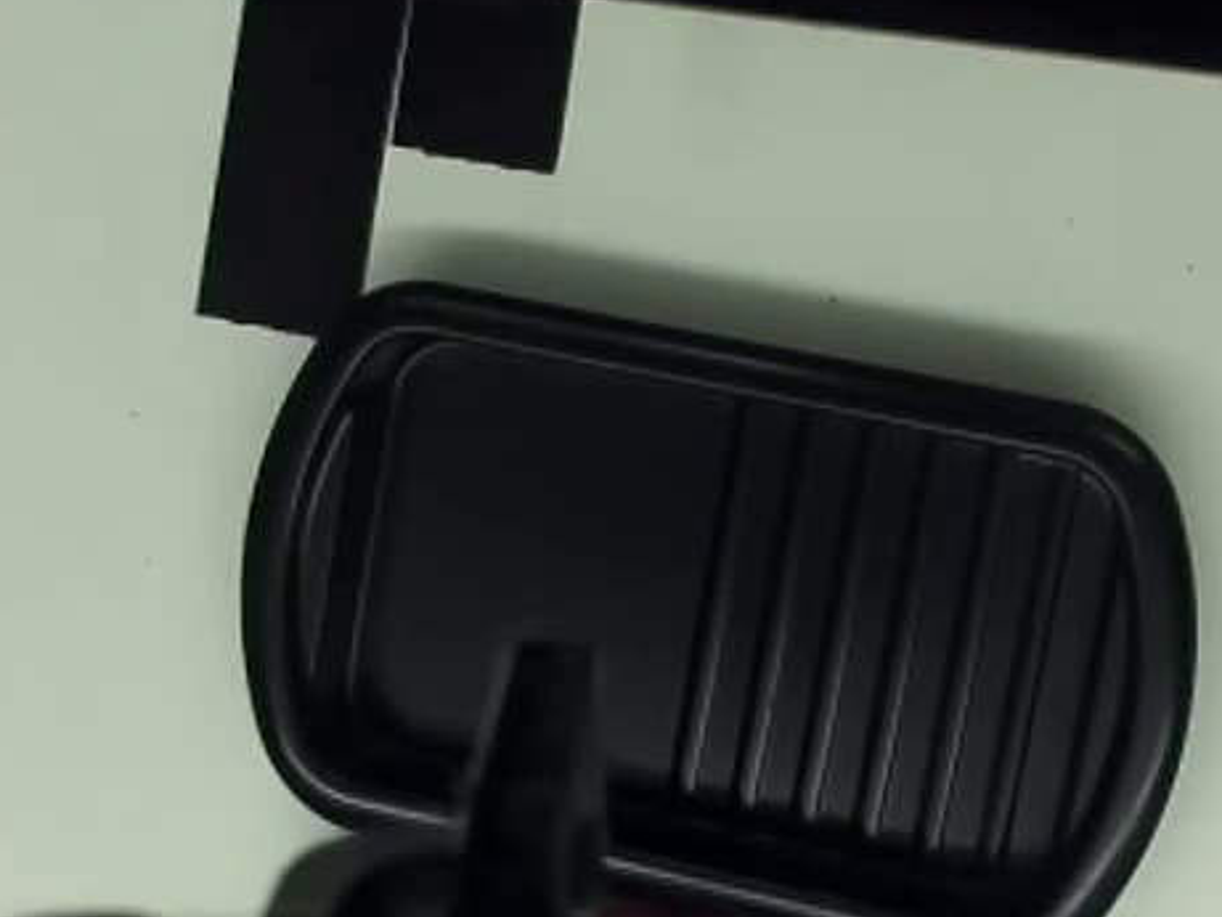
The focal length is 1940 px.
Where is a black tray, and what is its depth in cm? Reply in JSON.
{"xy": [857, 552], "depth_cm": 53.4}
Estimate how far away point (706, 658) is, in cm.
54.5
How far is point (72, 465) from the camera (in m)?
0.58
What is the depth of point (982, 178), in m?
0.53
